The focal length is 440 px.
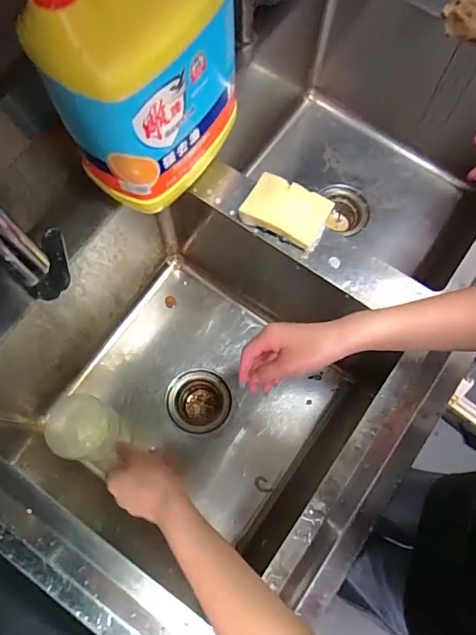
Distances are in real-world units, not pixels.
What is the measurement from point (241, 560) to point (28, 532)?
24.5 cm

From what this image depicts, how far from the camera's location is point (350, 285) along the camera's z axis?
0.58m

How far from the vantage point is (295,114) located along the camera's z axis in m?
0.98

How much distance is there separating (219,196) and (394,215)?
1.489 feet

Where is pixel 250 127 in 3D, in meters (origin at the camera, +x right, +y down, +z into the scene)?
(0.027, -0.402, 0.989)

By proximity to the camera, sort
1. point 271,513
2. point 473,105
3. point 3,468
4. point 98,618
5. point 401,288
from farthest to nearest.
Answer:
point 473,105 → point 271,513 → point 401,288 → point 3,468 → point 98,618

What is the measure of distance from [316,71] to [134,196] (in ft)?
2.02

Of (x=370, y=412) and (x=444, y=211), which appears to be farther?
(x=444, y=211)

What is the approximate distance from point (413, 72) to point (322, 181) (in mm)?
236

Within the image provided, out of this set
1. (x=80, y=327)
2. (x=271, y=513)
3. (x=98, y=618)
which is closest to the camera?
(x=98, y=618)

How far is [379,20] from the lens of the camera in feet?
2.63

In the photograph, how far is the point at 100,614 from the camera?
42.9 centimetres

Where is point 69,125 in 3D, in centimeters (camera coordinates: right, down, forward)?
(-17.9, -20.1, 48.7)

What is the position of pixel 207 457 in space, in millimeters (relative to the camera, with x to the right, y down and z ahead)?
(-53, 253, 759)

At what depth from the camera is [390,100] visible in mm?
906

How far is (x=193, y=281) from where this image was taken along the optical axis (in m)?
0.84

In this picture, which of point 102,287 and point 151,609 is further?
point 102,287

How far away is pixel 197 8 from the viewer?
443 mm

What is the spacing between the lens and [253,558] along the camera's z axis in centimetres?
60.4

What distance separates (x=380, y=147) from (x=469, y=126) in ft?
0.53

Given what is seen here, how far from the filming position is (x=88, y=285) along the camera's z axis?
0.66m

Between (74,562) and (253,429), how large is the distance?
386mm

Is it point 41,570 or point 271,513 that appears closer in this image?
point 41,570
